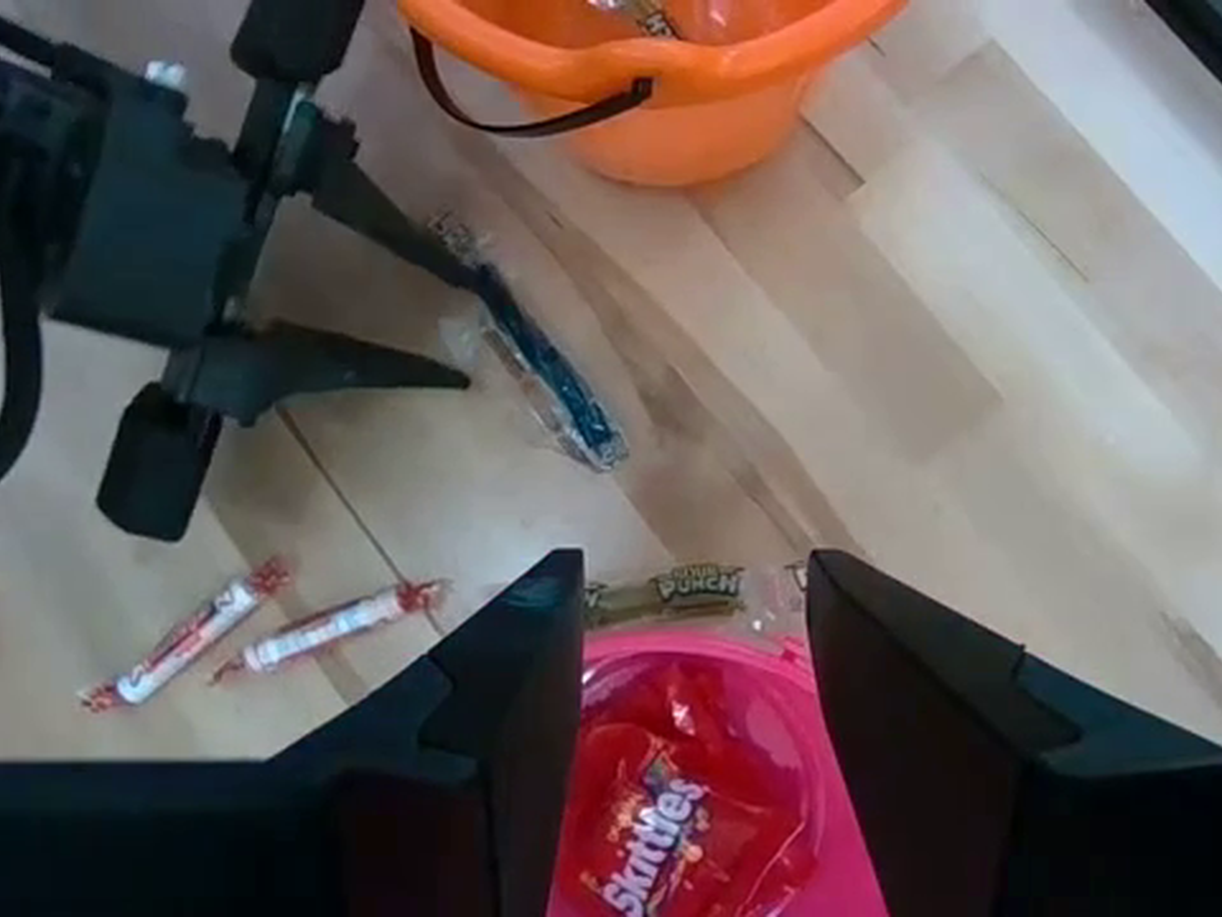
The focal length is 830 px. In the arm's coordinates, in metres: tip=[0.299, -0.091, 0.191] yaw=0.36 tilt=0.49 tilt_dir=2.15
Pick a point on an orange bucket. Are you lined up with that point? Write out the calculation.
Orange bucket: at (627, 80)
Spot straight below the gripper: (727, 569)
Error right in the picture ≈ -0.019 m
Error up in the picture ≈ 0.108 m
Picture right, in the arm's axes = (cos(yaw), sin(yaw)) = (cos(0.36), sin(0.36)) = (0.936, 0.352)
Picture up, in the arm's axes = (-sin(yaw), cos(yaw)) = (-0.352, 0.936)
Move = error right × picture right + error up × picture up = -0.019 × (0.936, 0.352) + 0.108 × (-0.352, 0.936) = (-0.056, 0.094) m
Target = tip + move = (0.299, -0.091) + (-0.056, 0.094) = (0.243, 0.003) m
Distance to move = √((-0.056)² + 0.094²) = 0.109 m
Lined up (within 0.02 m)? 0.109 ≥ 0.02, so no
